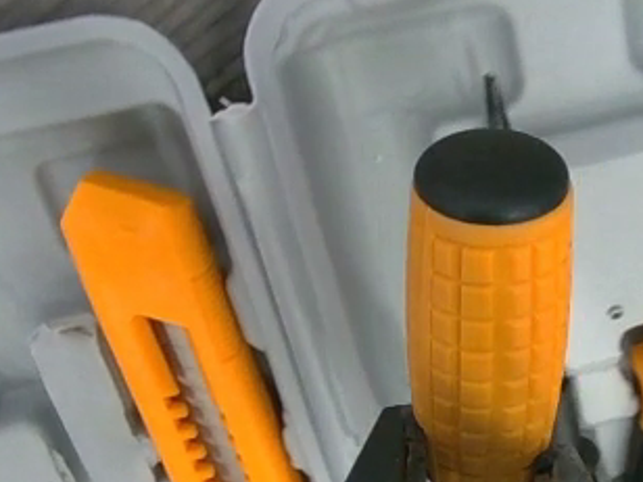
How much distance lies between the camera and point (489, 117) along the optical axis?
6.70 inches

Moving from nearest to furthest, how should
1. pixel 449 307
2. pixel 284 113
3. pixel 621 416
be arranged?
pixel 449 307 → pixel 284 113 → pixel 621 416

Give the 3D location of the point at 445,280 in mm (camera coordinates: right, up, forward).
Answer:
(15, -5, 108)

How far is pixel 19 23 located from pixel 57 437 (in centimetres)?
7.9

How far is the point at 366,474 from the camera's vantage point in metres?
0.116

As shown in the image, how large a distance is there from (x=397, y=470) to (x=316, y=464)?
7.3 cm

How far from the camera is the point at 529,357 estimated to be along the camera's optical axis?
0.112 metres

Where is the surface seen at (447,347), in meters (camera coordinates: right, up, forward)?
(0.016, -0.013, 0.113)

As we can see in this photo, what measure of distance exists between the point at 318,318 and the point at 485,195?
0.075 metres

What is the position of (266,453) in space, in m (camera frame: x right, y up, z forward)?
(-0.011, -0.042, 0.182)

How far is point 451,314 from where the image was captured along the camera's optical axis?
110mm

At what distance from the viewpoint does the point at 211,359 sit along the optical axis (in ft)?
0.574

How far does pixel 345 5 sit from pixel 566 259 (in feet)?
0.216

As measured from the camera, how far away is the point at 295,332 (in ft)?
0.575

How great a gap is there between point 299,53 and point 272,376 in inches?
2.48

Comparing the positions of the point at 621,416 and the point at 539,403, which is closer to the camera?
the point at 539,403

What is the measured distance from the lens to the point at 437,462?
127mm

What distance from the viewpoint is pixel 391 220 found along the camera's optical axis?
18.1cm

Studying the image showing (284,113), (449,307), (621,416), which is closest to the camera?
(449,307)

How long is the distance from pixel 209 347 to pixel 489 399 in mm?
72

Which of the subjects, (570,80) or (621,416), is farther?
(621,416)

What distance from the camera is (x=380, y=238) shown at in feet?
0.596
